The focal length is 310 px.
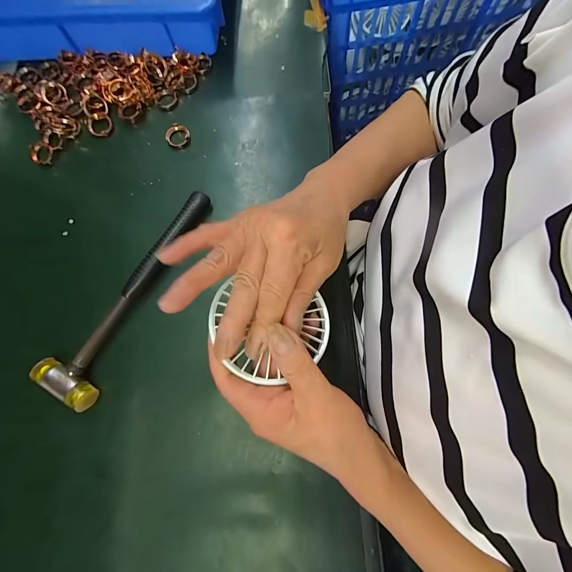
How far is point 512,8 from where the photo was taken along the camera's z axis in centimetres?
44.4

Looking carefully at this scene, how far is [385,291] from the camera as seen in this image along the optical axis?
237mm

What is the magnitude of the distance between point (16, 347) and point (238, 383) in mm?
268

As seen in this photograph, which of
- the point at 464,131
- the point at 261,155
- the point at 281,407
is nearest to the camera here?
the point at 281,407

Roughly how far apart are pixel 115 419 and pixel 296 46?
47.8 centimetres

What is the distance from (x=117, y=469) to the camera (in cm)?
28.4

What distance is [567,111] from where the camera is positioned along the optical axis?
152 millimetres

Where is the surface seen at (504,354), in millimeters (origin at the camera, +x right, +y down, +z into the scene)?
(111, 35, 156)

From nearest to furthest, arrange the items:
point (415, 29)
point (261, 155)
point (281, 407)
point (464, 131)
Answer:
point (281, 407)
point (464, 131)
point (261, 155)
point (415, 29)

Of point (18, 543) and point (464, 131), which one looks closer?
point (464, 131)

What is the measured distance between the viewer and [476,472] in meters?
0.17

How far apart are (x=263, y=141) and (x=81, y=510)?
0.41 m

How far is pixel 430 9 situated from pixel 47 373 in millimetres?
648

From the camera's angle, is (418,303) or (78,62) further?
(78,62)

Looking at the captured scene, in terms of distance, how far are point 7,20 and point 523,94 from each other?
0.51 meters

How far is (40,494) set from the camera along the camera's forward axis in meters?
0.28

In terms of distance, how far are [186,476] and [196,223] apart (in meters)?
0.25

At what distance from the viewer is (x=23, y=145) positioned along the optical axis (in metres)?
0.36

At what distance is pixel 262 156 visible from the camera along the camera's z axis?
1.176 ft

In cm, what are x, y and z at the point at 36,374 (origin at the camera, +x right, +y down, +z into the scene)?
(-23.1, 8.2, 28.5)

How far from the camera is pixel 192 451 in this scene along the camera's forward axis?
286 mm

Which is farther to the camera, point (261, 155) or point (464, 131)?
point (261, 155)

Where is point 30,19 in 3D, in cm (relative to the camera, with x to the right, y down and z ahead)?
(-28.2, -29.4, 33.8)
